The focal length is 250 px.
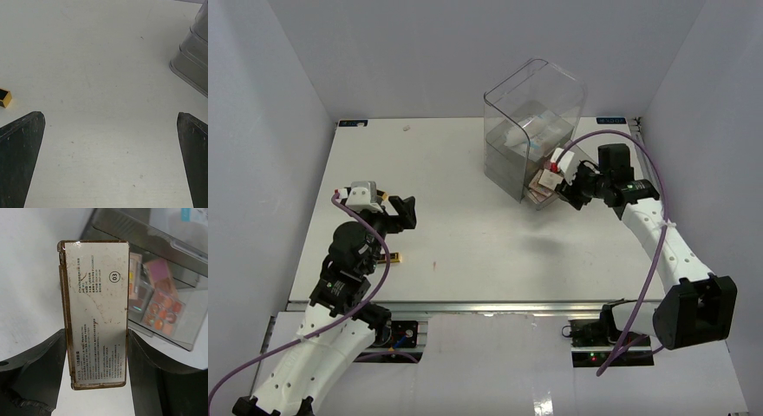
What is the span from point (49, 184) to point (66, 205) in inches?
1.57

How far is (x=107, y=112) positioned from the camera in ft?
1.500

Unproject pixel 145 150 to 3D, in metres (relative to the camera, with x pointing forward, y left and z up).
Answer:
(0.430, -0.073, -0.081)

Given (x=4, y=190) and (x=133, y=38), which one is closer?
(x=4, y=190)

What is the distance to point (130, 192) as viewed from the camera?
1.277 ft

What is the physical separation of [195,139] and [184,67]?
444mm

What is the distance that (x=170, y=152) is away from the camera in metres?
0.435

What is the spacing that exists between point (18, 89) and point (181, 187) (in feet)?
1.083

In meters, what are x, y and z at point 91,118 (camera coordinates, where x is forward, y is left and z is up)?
(0.446, 0.022, -0.025)

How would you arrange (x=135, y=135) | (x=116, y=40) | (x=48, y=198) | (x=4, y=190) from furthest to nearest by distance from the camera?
(x=116, y=40) > (x=135, y=135) > (x=48, y=198) > (x=4, y=190)

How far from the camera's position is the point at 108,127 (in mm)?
442

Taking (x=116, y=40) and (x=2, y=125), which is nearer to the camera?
(x=2, y=125)

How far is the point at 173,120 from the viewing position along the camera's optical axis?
0.470 metres

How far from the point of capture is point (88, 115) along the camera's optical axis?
447 millimetres

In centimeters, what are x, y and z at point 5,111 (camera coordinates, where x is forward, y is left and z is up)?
(42.7, 16.6, -1.2)

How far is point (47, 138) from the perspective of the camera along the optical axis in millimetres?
414

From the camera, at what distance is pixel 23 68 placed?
47.9cm

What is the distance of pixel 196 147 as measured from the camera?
0.365 feet

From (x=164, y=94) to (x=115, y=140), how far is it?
15.0 centimetres

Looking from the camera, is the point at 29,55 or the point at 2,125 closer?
the point at 2,125

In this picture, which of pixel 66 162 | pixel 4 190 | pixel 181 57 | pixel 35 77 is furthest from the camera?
pixel 181 57

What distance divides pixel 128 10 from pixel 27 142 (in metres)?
0.571

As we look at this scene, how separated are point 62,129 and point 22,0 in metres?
0.348
